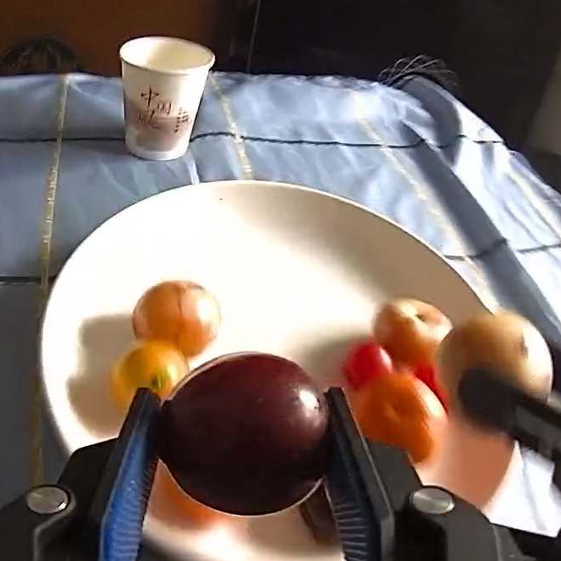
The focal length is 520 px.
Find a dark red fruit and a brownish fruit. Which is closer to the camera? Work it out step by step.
Dark red fruit: at (243, 426), depth ≈ 10.1 cm
Brownish fruit: at (177, 310), depth ≈ 24.7 cm
Depths: 10.1 < 24.7
Answer: dark red fruit
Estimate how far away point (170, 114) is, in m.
0.38
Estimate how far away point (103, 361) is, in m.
0.25
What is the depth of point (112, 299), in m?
0.28
